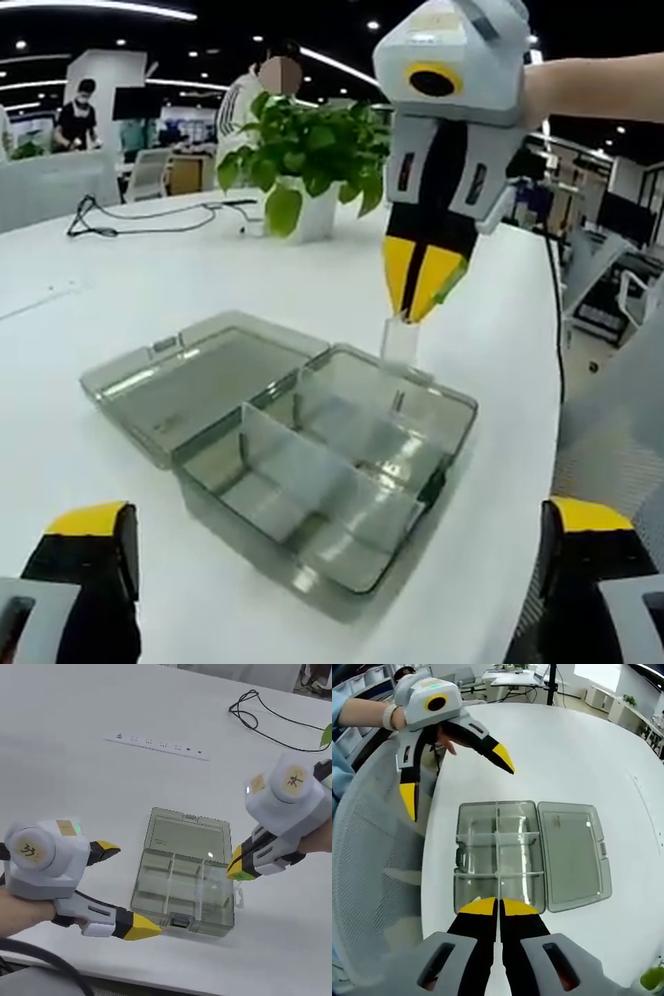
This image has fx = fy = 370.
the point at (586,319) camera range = 248.2 centimetres
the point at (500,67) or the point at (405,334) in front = the point at (500,67)
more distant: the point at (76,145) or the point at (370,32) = the point at (370,32)
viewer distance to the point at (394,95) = 17.3 centimetres
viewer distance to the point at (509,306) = 55.3 centimetres
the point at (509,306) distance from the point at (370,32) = 498.4 centimetres
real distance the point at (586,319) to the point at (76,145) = 486.5 centimetres
